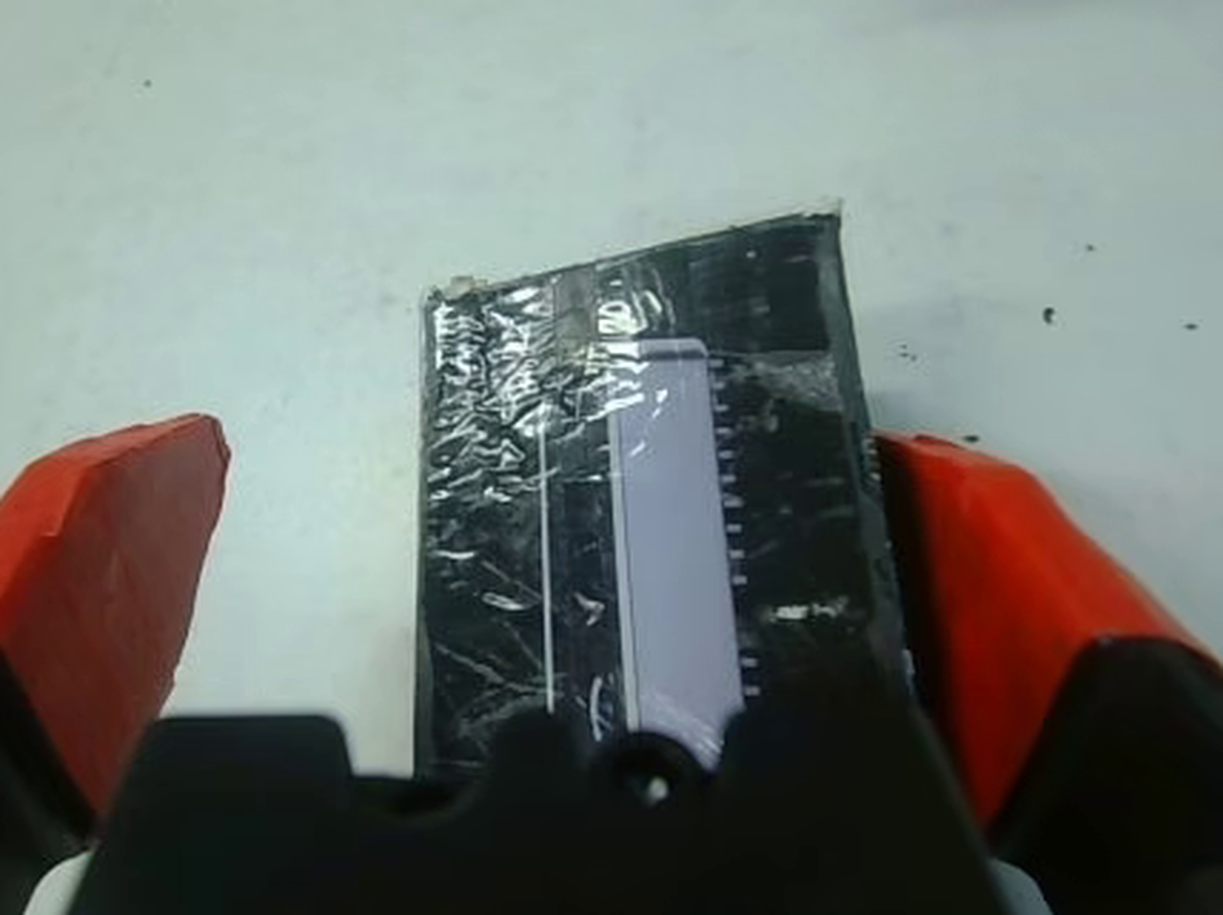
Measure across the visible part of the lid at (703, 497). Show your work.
Real size ≈ 5.6 cm
Opposite edges: (424, 539), (875, 472)
Apparent size = √((875 - 424)² + (539 - 472)²) = 456 px
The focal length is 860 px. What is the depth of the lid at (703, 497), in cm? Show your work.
Distance from the camera = focal length × real size / apparent size = 860 × 5.6 / 456 = 10.6 cm
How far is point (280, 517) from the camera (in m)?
0.162
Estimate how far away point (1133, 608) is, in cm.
8.0
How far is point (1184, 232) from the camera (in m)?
0.128
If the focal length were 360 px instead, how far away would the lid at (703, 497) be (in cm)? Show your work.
Distance from the camera = focal length × real size / apparent size = 360 × 5.6 / 456 = 4.4 cm
